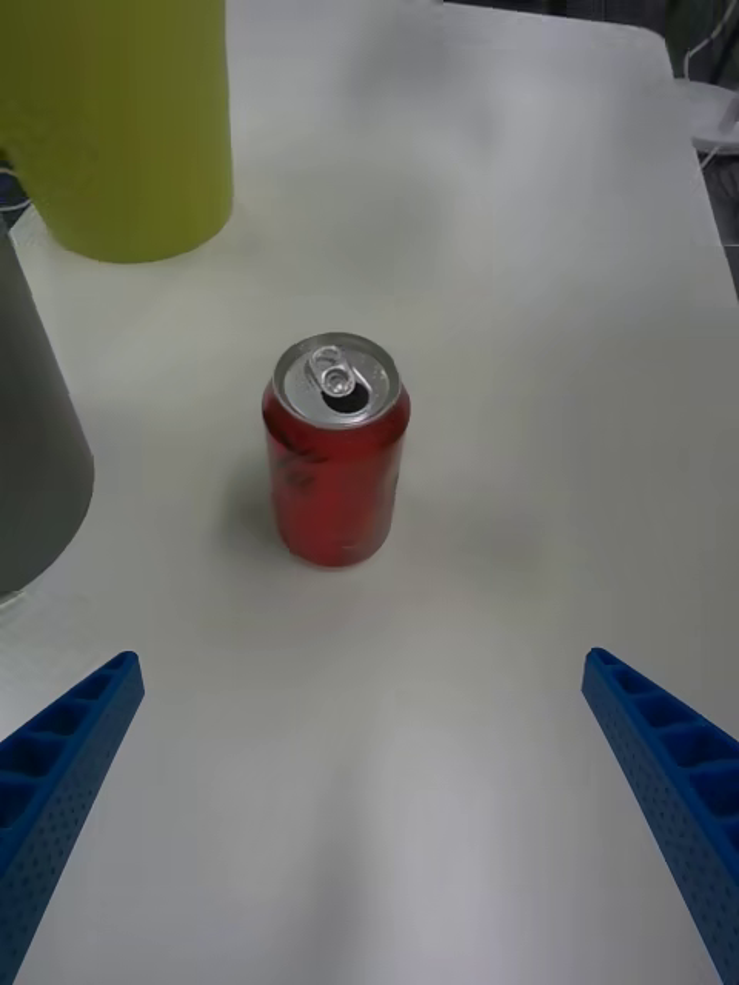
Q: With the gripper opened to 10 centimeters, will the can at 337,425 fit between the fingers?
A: yes
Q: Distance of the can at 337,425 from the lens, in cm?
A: 24.8
